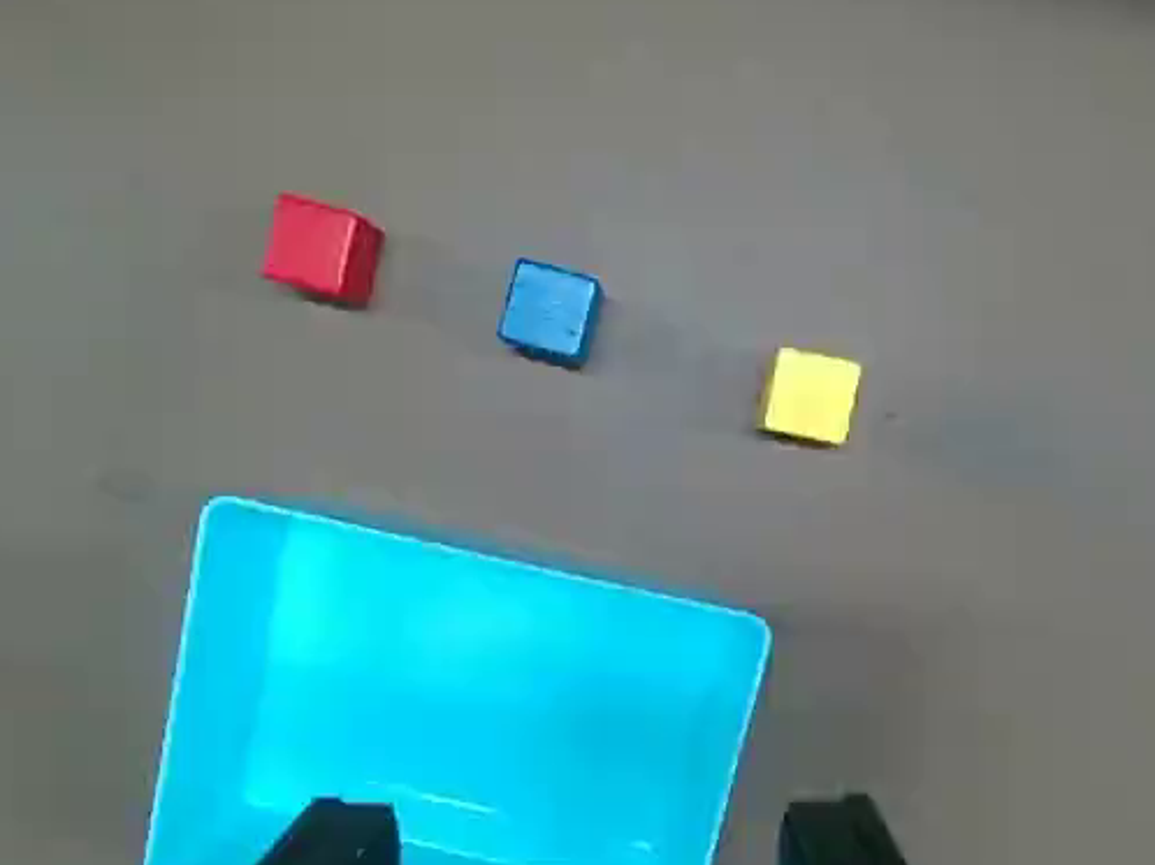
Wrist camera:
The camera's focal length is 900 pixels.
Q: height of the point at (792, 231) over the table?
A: 0.0 centimeters
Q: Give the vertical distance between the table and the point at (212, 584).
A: 7.9 centimeters
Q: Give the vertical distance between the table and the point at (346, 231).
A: 4.8 centimeters
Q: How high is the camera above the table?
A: 58.3 centimeters
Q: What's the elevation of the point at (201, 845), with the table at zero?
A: 5.5 centimeters
